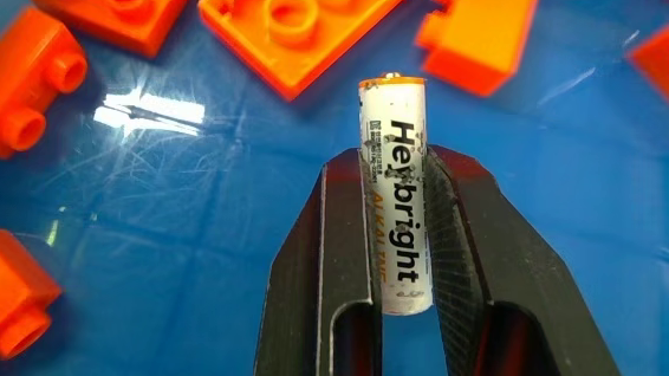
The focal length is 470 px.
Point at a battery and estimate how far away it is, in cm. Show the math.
Position in the image: (393, 98)
Edge pixels: (391, 73), (399, 313)
Apparent span = √((399 - 391)² + (313 - 73)²) = 240 px
True span ≈ 4.9 cm
Depth = focal length × true span / apparent span = 470 × 4.9 / 240 = 9.6 cm
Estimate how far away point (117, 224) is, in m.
0.108
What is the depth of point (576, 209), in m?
0.126
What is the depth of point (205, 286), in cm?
10.6
